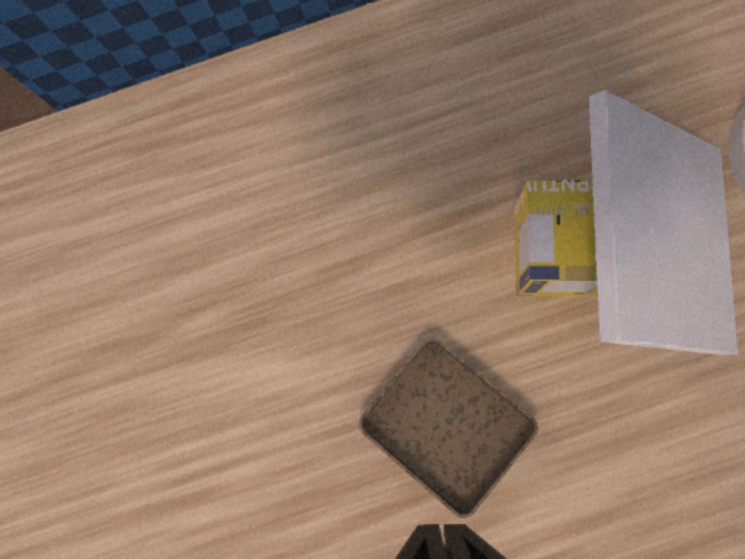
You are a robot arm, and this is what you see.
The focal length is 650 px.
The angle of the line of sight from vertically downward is 11°.
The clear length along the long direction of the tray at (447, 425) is 7.1 cm.
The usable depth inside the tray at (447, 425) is 1.5 cm.
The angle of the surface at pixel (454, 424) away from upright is 90°.
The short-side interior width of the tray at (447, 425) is 6.0 cm.
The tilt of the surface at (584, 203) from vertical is 90°.
